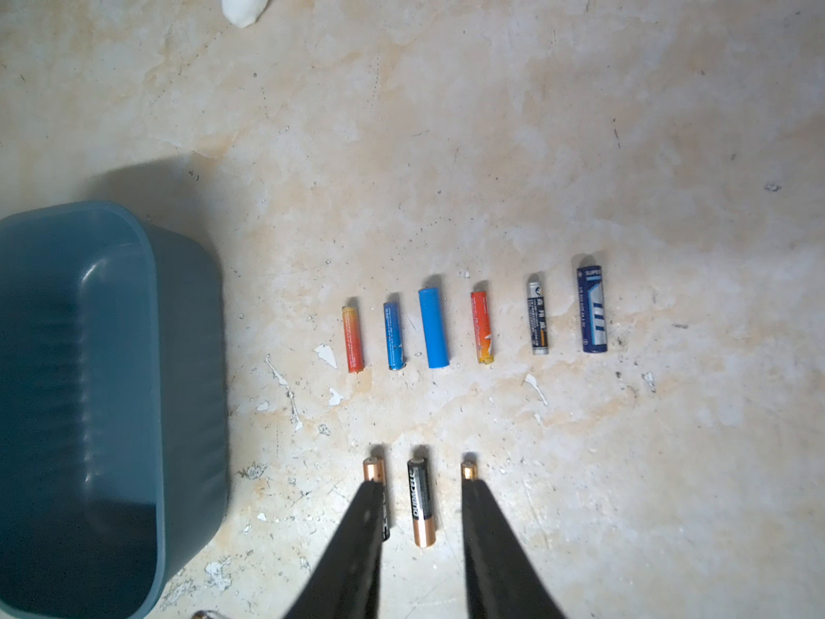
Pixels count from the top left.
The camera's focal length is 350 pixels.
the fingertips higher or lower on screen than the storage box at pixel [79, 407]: Lower.
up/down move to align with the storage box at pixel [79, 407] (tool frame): Down 110 mm.
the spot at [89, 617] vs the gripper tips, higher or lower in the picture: Lower.
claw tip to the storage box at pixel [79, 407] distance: 331 mm.
